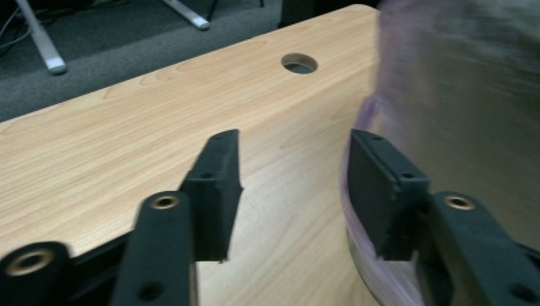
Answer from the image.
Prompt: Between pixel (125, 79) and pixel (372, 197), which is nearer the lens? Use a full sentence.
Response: Of the two, pixel (372, 197) and pixel (125, 79), the one nearest the camera is pixel (372, 197).

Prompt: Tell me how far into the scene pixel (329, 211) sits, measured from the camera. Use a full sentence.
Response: The depth of pixel (329, 211) is 0.248 m.

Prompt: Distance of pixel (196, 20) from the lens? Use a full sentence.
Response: The picture puts pixel (196, 20) at a depth of 1.686 m.

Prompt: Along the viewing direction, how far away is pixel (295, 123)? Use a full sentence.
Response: The scene depth at pixel (295, 123) is 0.315 m.

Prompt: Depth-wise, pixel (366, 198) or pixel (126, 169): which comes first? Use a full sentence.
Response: Depth-wise, of pixel (366, 198) and pixel (126, 169), the nearer is pixel (366, 198).

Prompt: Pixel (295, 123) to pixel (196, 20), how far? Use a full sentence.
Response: A straight line from pixel (295, 123) to pixel (196, 20) would be 1.617 m long.

